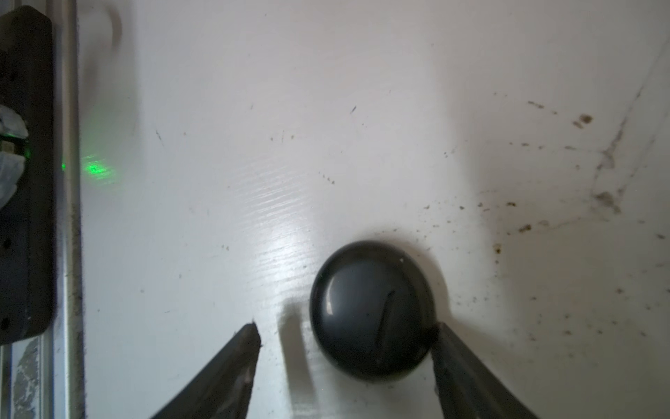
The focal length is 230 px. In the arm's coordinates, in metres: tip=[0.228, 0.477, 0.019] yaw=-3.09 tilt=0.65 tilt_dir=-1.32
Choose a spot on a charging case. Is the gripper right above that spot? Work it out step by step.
Charging case: at (370, 308)
Going straight down, the gripper lands at: (341, 338)
Offset right in the picture ≈ 0.012 m
Offset up in the picture ≈ 0.013 m
Picture right, in the arm's axes = (cos(yaw), sin(yaw)) = (cos(-3.09), sin(-3.09)) = (-0.999, -0.052)
Picture up, in the arm's axes = (-sin(yaw), cos(yaw)) = (0.052, -0.999)
Move = offset right × picture right + offset up × picture up = 0.012 × (-0.999, -0.052) + 0.013 × (0.052, -0.999) = (-0.011, -0.014) m
Target = tip + move = (0.228, 0.477) + (-0.011, -0.014) = (0.217, 0.463) m
Length of the move = √((-0.011)² + (-0.014)²) = 0.018 m
Lined up (within 0.02 m)? 0.018 < 0.02, so yes
